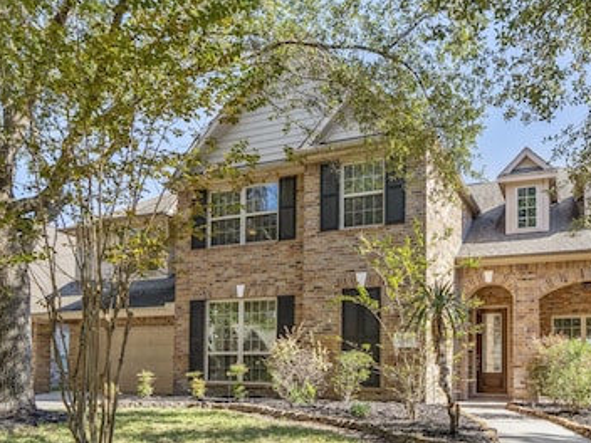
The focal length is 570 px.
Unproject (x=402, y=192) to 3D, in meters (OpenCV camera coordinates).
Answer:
(2.37, -0.64, 12.60)

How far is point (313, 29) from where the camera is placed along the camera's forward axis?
968cm

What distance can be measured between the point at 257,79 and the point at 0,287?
20.5ft

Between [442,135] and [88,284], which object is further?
[442,135]

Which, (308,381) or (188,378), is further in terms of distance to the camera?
(188,378)

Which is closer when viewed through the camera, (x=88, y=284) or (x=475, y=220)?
(x=88, y=284)

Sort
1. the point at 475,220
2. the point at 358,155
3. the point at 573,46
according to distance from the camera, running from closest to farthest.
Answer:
the point at 573,46
the point at 358,155
the point at 475,220

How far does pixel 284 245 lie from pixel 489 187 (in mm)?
7031

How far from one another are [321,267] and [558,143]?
264 inches

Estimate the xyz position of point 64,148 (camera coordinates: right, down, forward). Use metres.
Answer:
(-1.90, -0.59, 5.10)

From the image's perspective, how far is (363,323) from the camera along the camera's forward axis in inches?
489

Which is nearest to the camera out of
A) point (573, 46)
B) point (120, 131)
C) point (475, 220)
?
point (120, 131)

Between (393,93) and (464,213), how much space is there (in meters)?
7.22

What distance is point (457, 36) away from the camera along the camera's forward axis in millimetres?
6739

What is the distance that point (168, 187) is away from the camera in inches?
209

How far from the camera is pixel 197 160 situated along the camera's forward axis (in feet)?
17.2

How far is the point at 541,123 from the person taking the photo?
710 centimetres

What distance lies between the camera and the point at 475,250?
14.0 metres

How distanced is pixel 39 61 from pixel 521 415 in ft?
31.1

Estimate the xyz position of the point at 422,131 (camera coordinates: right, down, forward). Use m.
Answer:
(1.91, -1.34, 8.56)

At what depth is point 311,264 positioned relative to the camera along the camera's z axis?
1349 cm

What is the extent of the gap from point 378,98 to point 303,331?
616 cm

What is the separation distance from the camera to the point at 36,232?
5.82 metres
